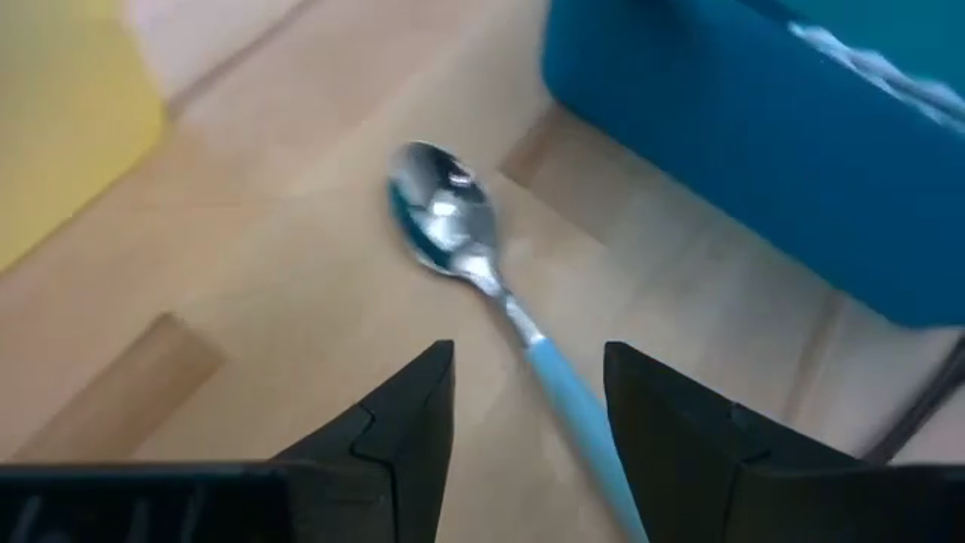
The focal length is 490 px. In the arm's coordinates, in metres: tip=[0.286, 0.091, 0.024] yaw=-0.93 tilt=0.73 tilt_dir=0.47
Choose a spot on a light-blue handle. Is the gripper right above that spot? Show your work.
Light-blue handle: at (578, 406)
Spot straight below the gripper: (505, 384)
Offset right in the picture ≈ 0.018 m
Offset up in the picture ≈ -0.007 m
Picture right, in the arm's axes = (cos(yaw), sin(yaw)) = (cos(-0.93), sin(-0.93)) = (0.598, -0.802)
Picture up, in the arm's axes = (-sin(yaw), cos(yaw)) = (0.802, 0.598)
Move = offset right × picture right + offset up × picture up = 0.018 × (0.598, -0.802) + (-0.007) × (0.802, 0.598) = (0.005, -0.019) m
Goal = tip + move = (0.286, 0.091) + (0.005, -0.019) = (0.291, 0.072) m
Length of the move = √(0.005² + (-0.019)²) = 0.01965 m
Lined up (within 0.02 m)? 0.01965 < 0.02, so yes
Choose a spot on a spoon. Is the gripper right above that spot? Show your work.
Spoon: at (441, 202)
Spot straight below the gripper: (505, 384)
Offset right in the picture ≈ -0.020 m
Offset up in the picture ≈ 0.051 m
Picture right, in the arm's axes = (cos(yaw), sin(yaw)) = (cos(-0.93), sin(-0.93)) = (0.598, -0.802)
Picture up, in the arm's axes = (-sin(yaw), cos(yaw)) = (0.802, 0.598)
Move = offset right × picture right + offset up × picture up = -0.020 × (0.598, -0.802) + 0.051 × (0.802, 0.598) = (0.029, 0.047) m
Goal = tip + move = (0.286, 0.091) + (0.029, 0.047) = (0.315, 0.138) m
Length of the move = √(0.029² + 0.047²) = 0.055 m
Lined up (within 0.02 m)? 0.055 ≥ 0.02, so no
